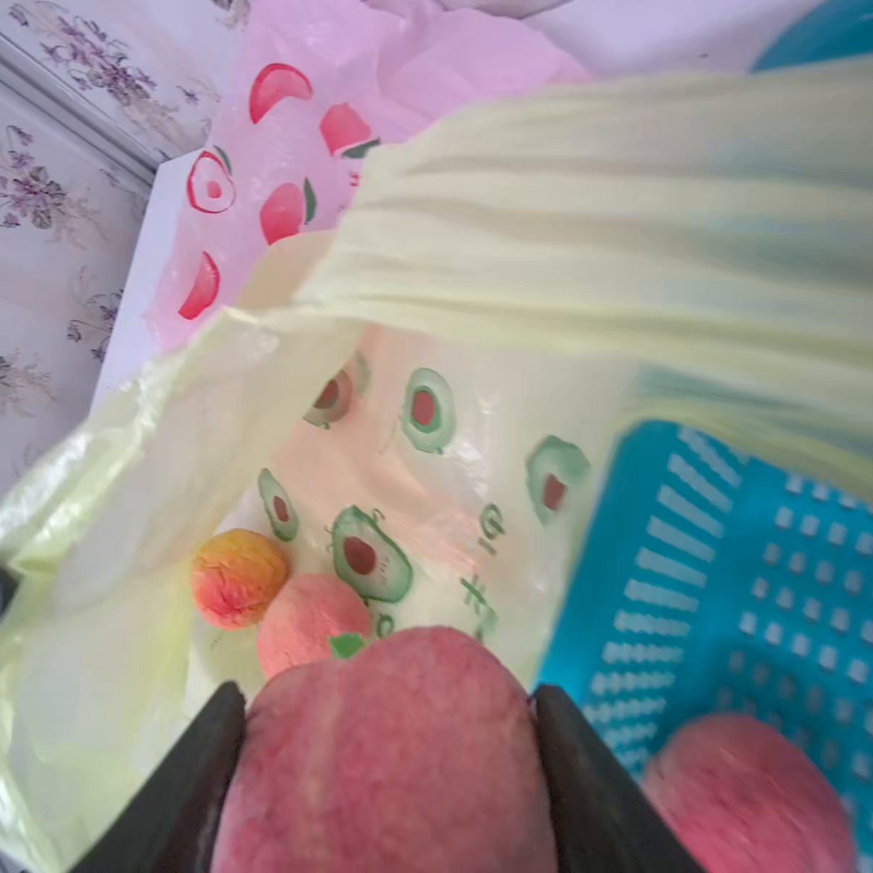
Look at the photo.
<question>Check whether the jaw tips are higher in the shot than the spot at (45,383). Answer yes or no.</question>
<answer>no</answer>
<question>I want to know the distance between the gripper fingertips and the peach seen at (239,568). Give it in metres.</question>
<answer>0.263 metres</answer>
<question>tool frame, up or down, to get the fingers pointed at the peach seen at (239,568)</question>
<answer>down</answer>
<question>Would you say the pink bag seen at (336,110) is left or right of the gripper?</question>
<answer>left</answer>
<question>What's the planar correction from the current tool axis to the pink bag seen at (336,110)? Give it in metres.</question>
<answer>0.046 metres to the left, 0.129 metres up</answer>
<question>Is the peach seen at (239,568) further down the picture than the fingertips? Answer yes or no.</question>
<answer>no</answer>
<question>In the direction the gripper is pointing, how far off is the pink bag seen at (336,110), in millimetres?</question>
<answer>399 millimetres</answer>
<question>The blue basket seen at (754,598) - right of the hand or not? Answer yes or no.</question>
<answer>yes</answer>
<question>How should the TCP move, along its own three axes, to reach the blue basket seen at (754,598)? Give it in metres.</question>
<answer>0.157 metres to the right, 0.067 metres down, 0.099 metres forward</answer>
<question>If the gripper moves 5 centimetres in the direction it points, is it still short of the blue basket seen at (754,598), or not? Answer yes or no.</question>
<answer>yes</answer>
